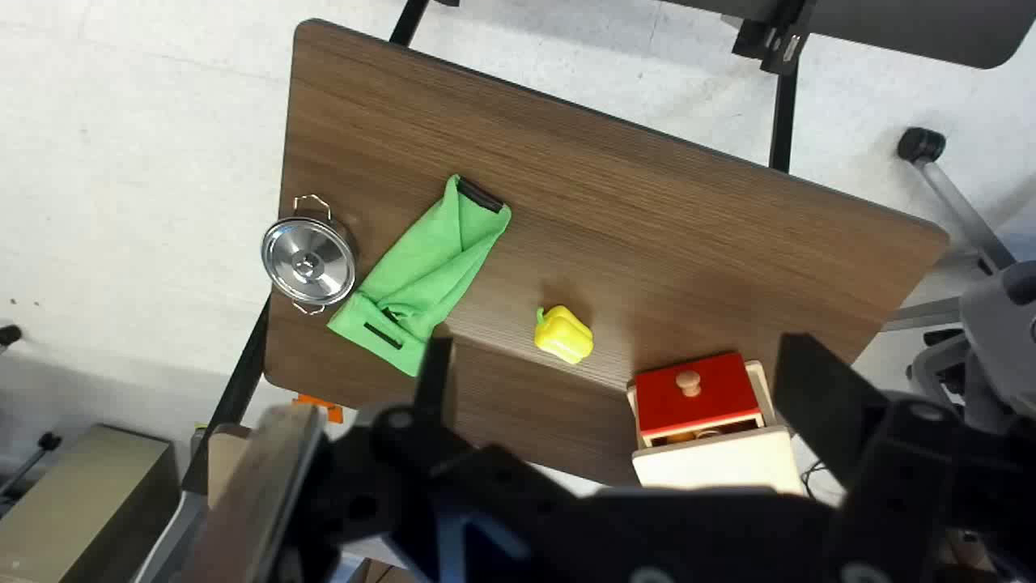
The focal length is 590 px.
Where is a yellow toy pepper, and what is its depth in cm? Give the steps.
Pixel: (563, 336)
Opposite edges: (537, 321), (593, 347)
Size in pixels = √((593 − 537)² + (347 − 321)²) = 62 px
True size ≈ 6.7 cm
Distance from the camera = focal length × true size / size in pixels = 590 × 6.7 / 62 = 63.8 cm
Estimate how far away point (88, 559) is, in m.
1.916
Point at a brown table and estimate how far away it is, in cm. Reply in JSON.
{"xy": [615, 194], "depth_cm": 56.6}
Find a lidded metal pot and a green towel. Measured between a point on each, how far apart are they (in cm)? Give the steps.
Lidded metal pot: at (309, 263), depth ≈ 60.7 cm
Green towel: at (421, 267), depth ≈ 62.5 cm
Gap in the image plane ≈ 11.1 cm
Depth gap = 62.5 − 60.7 = 1.8 cm
Straight-line distance = √(gap in the image plane² + depth gap²) = √(11.1² + 1.8²) = 11.2 cm
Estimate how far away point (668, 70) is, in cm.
119.3
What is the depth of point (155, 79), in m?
1.371
